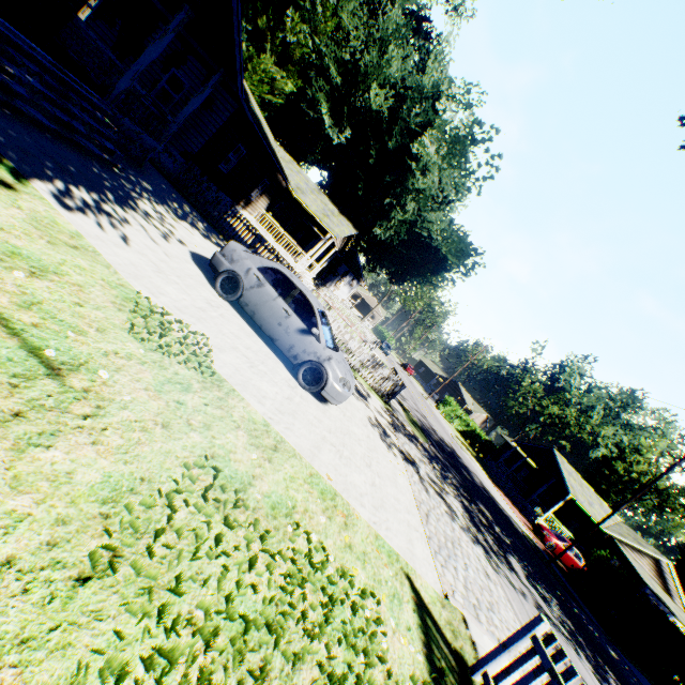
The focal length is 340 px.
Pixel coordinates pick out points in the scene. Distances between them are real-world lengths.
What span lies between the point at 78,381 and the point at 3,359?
0.55 m

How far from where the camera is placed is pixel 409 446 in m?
13.1

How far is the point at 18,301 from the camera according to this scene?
3271mm

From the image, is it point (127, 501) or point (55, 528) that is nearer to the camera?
point (55, 528)

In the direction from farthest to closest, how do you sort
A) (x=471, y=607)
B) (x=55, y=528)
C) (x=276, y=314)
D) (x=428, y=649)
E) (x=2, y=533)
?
1. (x=276, y=314)
2. (x=471, y=607)
3. (x=428, y=649)
4. (x=55, y=528)
5. (x=2, y=533)

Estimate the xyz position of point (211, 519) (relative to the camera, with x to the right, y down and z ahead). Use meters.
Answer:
(-1.21, 1.63, 3.15)

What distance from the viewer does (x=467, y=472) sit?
2216cm

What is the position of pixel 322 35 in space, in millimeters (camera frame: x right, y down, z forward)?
(-1558, -24131, 26953)

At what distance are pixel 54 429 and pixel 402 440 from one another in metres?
11.8

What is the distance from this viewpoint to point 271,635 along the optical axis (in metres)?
2.74

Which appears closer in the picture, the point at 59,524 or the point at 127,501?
the point at 59,524

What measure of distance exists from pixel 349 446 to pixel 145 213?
765 cm

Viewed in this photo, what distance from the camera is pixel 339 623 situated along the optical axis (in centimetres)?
345

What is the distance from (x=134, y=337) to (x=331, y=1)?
33095 mm

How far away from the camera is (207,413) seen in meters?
4.33

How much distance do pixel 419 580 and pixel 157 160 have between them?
66.7ft

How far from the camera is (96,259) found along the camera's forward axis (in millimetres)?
5027

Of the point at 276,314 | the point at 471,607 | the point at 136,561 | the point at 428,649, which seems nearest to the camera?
the point at 136,561

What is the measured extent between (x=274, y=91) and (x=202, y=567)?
3588 cm

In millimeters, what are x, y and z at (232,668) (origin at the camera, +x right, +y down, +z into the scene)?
(-752, 2234, 2348)

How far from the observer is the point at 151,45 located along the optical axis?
9.37m

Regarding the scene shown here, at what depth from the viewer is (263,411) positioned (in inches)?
222
